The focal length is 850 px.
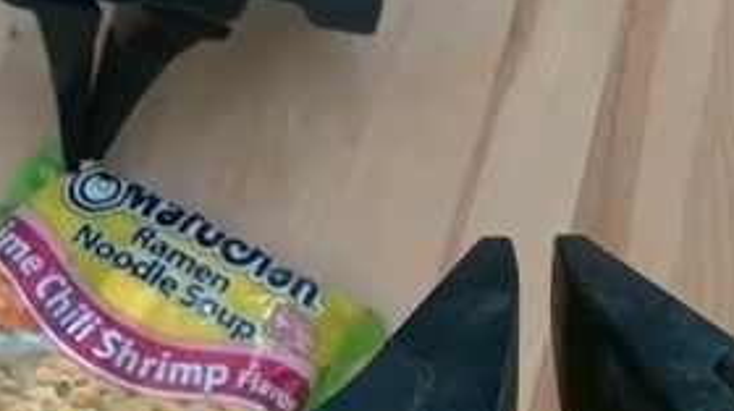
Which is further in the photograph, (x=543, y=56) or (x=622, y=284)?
(x=543, y=56)

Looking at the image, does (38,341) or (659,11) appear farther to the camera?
(659,11)

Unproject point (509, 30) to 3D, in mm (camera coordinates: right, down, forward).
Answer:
(63, -77, 363)

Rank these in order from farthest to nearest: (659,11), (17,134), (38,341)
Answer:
(659,11), (17,134), (38,341)

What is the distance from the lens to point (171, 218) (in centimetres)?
30.0

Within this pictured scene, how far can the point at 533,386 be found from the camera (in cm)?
32.4

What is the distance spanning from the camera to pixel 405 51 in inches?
14.01

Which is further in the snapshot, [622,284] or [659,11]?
[659,11]

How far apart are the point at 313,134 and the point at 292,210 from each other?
3.2 centimetres

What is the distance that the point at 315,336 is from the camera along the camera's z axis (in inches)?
11.86

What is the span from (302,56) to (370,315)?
0.362 feet

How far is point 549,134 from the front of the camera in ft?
1.154

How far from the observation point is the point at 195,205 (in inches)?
13.02

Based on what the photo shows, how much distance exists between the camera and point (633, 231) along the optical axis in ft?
1.127

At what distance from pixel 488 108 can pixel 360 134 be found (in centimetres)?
5.6

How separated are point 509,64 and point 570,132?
0.039 m

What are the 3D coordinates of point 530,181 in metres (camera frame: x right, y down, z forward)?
(0.068, -0.010, 0.346)

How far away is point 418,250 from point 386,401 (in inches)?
10.59

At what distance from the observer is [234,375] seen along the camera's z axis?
0.936 feet

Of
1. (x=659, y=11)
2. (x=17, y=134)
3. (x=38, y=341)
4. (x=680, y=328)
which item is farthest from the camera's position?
(x=659, y=11)

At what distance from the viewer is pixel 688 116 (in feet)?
1.182

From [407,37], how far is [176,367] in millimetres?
163

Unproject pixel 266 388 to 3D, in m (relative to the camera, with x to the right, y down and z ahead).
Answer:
(-0.032, 0.059, 0.286)
